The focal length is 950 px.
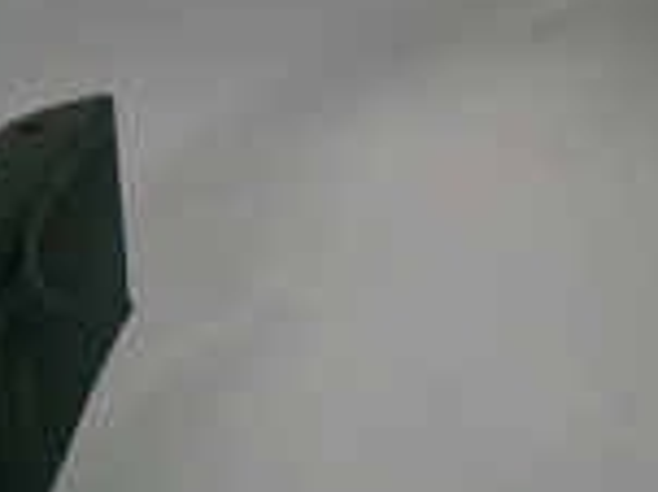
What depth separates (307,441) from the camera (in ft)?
0.551

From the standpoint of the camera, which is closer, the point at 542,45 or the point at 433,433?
the point at 433,433

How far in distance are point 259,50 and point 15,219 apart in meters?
0.129

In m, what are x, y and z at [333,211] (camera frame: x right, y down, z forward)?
(0.001, -0.007, 0.190)

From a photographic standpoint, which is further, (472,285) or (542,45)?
(542,45)

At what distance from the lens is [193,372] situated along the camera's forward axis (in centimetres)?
16.5

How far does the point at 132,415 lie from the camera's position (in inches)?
6.23

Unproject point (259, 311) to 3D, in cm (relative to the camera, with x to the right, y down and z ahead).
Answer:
(-1.3, 1.2, 17.5)

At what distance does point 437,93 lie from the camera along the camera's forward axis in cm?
21.5

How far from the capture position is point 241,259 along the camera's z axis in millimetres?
178

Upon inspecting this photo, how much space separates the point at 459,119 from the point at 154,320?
0.087 meters

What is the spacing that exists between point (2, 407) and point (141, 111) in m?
0.115

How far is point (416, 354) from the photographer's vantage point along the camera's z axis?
184 mm

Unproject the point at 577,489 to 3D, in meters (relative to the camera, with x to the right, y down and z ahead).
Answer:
(0.047, 0.046, 0.185)

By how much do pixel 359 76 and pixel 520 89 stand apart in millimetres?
44

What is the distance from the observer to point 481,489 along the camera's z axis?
177 mm

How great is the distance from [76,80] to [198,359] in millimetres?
59

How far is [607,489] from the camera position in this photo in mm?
188

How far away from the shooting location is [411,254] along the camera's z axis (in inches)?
7.62

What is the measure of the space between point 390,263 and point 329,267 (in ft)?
0.044
